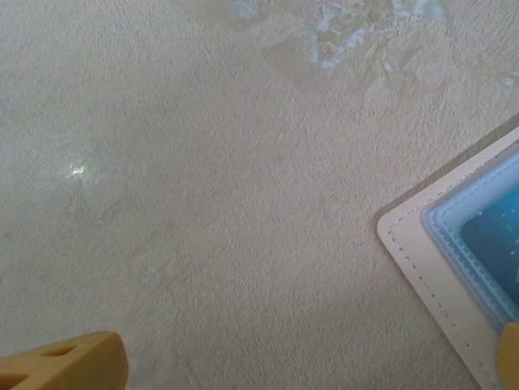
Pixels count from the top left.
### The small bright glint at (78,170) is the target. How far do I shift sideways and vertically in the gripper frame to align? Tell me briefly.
Go 3.0 in to the left and 1.1 in up.

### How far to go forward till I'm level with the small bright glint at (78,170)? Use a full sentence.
Along where the gripper points, the separation between its tips and the small bright glint at (78,170) is 1.9 in.

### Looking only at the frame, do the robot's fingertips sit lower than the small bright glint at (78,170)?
Yes.

